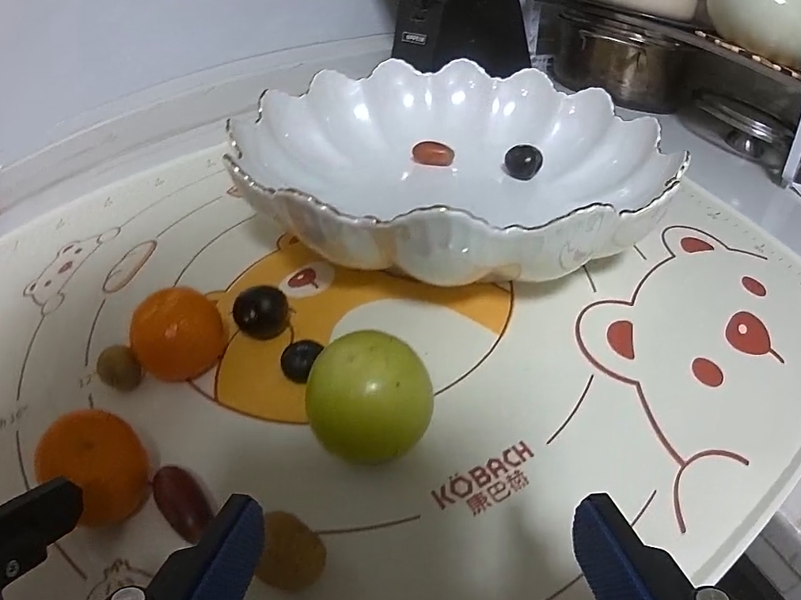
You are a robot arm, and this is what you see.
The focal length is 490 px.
To place the green fruit at (370, 397) at the rack at (753, 58), which direction across the image would it travel, left or right?
Right.

Would you say the rack at (753, 58) is farther from the viewer than the green fruit at (370, 397), or closer to the viewer?
Farther.

Is the green fruit at (370, 397) more than 6.9cm wide from edge to edge? Answer yes or no.
No.

In screen terms, is the green fruit at (370, 397) up or down from the rack at (753, 58)?
Down.

